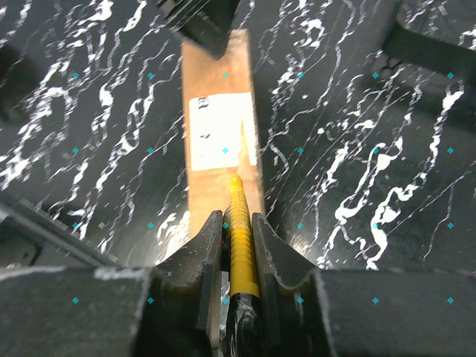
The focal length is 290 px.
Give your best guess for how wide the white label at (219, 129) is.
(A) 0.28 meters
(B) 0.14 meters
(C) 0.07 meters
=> (C) 0.07 meters
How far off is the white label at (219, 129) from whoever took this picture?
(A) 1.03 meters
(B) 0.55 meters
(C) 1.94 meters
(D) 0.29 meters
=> (D) 0.29 meters
